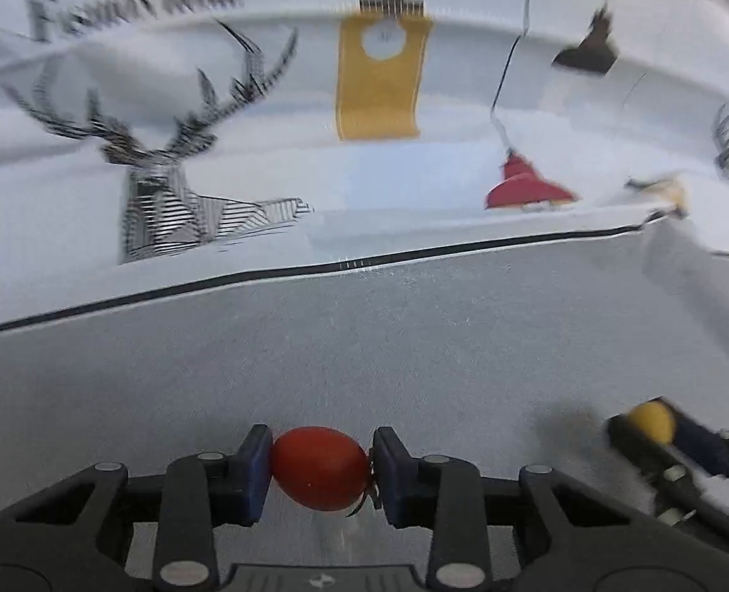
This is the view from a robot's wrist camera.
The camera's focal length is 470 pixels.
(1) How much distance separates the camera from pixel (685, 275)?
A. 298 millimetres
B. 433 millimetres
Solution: A
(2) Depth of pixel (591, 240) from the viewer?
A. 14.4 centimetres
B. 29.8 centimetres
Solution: B
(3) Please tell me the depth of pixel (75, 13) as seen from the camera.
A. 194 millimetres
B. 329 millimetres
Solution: A
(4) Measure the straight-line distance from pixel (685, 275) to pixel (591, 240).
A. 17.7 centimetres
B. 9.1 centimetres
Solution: B
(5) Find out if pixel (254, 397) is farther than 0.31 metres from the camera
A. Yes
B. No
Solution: B
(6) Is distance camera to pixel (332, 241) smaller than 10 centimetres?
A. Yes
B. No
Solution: B
